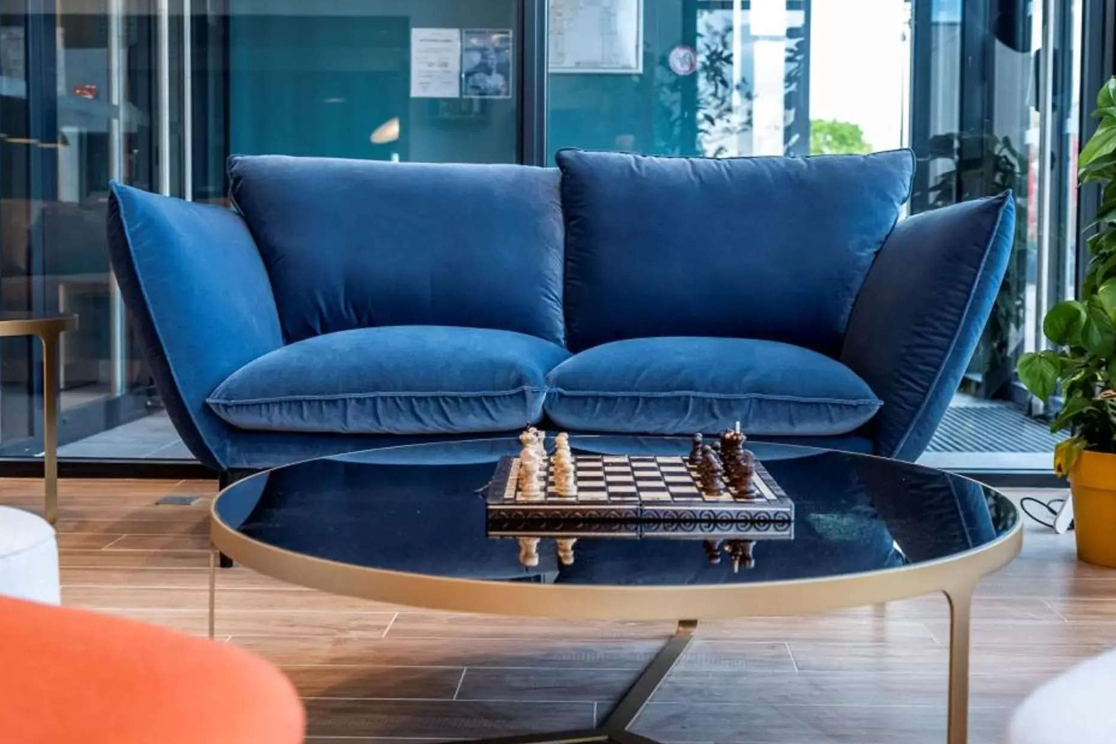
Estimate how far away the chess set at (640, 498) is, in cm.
140.7
